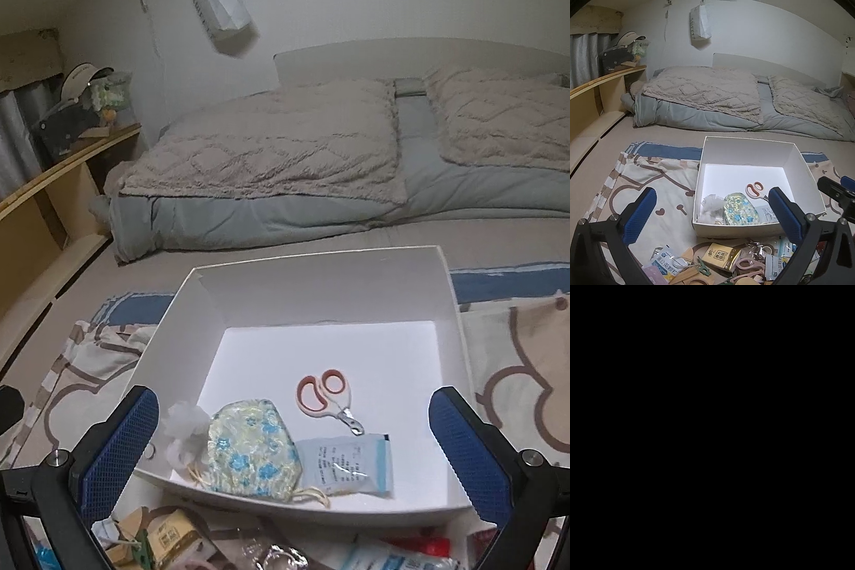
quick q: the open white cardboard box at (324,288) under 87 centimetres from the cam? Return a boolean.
true
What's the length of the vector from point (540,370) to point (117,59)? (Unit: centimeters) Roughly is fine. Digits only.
147
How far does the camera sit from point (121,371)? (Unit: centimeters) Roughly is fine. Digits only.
46
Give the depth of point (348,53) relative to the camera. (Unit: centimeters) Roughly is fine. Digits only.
78
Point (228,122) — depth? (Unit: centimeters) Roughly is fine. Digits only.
77
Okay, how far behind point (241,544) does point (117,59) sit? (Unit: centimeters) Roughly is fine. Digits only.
64
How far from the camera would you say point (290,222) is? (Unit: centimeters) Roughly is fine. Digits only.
68
